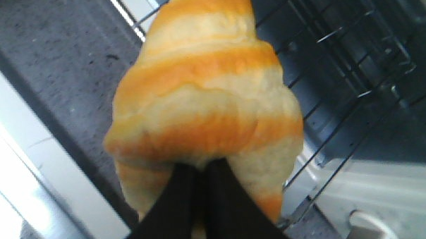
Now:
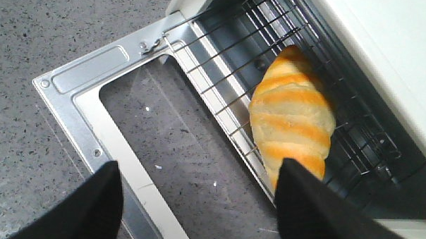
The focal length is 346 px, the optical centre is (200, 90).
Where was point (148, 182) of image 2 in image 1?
[44, 136]
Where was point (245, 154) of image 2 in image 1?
hidden
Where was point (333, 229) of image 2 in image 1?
on the gripper
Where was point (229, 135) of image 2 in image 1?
hidden
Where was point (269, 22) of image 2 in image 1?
out of view
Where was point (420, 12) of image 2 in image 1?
out of view
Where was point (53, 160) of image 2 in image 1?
out of view
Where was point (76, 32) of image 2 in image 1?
out of view
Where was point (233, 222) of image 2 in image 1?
hidden
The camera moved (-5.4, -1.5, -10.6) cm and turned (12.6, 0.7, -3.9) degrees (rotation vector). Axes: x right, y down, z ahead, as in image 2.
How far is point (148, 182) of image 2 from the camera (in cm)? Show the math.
Match in image 1: (44, 136)
Lens distortion: small
Without the rotation = (44, 136) rotated by (-12.6, -0.7, 3.9) degrees = (25, 206)
Shift in x = 25 - 148 = -123 px
Pixels from centre = 25 - 200 = -175 px
Depth = (focal length * move right - pixels from centre * move ahead) / shift = (346 * (-5.4) - (-175) * (-10.6)) / (-123) = (-1868.4 - 1855) / (-123) = -3723.4 / (-123) = 30.3 cm
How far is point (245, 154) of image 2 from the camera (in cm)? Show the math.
Match in image 1: hidden, so can't triangulate
Depth ≈ 35.1 cm
